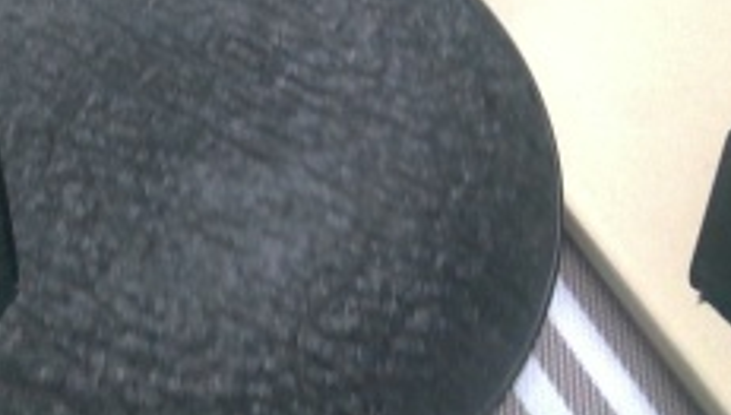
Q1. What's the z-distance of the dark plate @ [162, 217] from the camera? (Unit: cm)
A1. Around 18.5 cm.

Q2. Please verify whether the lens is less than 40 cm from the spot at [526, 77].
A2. yep

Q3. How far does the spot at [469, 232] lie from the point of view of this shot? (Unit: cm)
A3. Somewhere near 19.3 cm.

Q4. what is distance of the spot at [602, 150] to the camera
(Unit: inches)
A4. Roughly 9.2 in.

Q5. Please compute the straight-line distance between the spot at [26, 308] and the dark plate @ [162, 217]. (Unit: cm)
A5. Approximately 4.2 cm.

